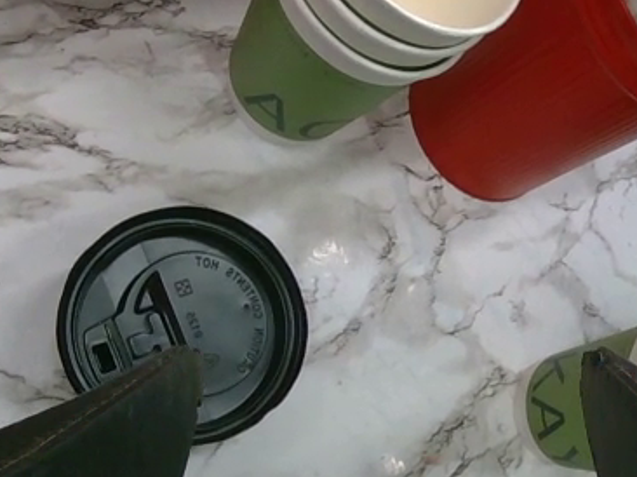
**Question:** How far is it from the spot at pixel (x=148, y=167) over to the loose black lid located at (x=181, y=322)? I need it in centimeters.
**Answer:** 8.7

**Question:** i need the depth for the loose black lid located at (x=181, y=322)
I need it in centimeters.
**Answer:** 27.7

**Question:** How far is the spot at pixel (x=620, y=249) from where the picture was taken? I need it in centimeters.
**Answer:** 45.0

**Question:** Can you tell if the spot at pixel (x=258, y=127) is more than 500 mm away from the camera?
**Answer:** No

